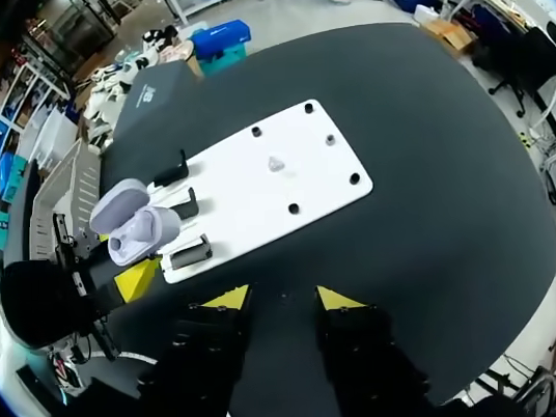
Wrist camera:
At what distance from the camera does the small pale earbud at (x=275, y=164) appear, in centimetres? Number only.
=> 23.9
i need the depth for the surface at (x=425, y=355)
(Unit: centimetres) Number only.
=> 18.7
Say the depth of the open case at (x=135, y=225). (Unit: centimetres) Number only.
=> 10.3
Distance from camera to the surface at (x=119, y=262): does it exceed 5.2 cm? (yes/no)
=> yes
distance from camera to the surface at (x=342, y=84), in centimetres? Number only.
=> 29.7
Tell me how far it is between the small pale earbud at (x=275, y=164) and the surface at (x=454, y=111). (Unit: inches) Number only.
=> 12.7
